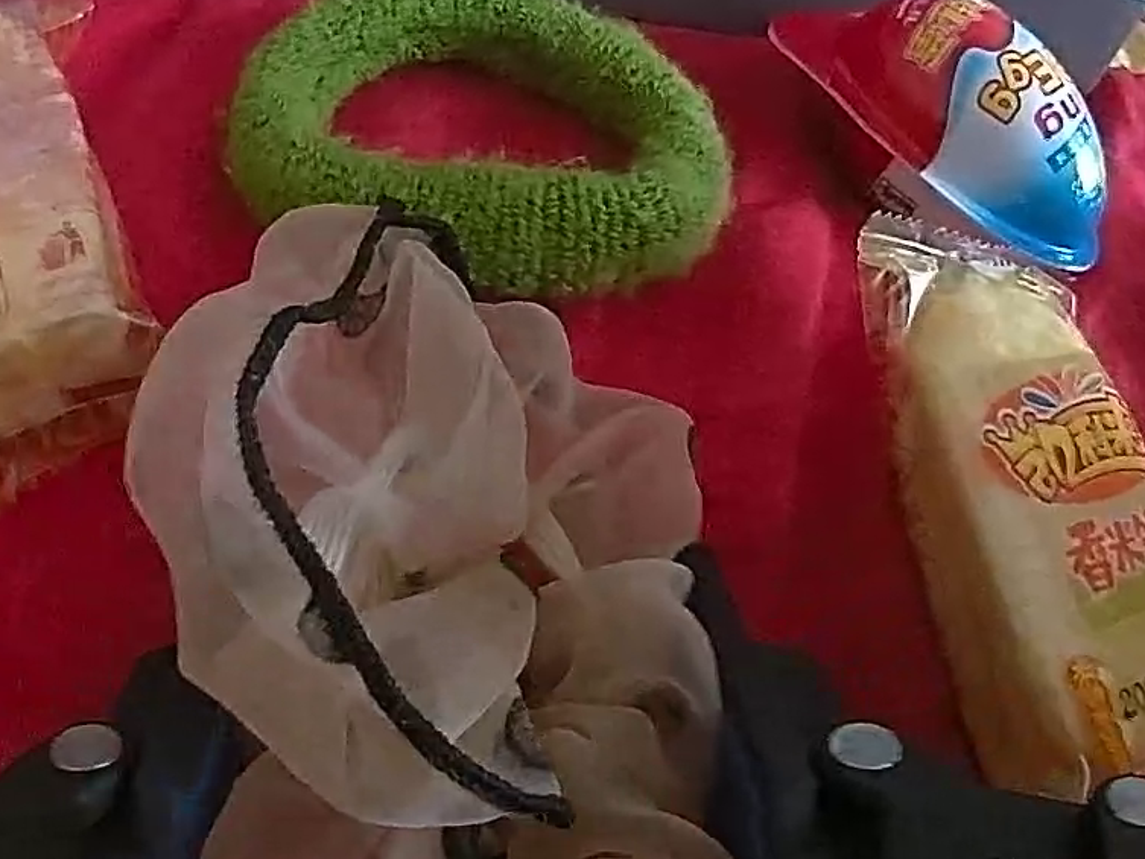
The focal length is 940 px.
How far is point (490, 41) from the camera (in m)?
0.169
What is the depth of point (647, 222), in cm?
14.0
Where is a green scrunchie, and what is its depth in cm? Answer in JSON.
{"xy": [539, 231], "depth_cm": 13.7}
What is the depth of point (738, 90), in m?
0.184
